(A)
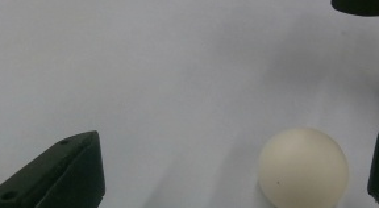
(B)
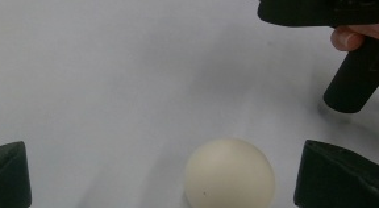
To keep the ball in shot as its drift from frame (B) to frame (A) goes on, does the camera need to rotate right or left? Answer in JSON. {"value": "right"}
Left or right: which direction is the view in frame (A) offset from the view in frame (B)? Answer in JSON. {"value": "left"}
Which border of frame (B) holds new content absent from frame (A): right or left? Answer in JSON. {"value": "right"}
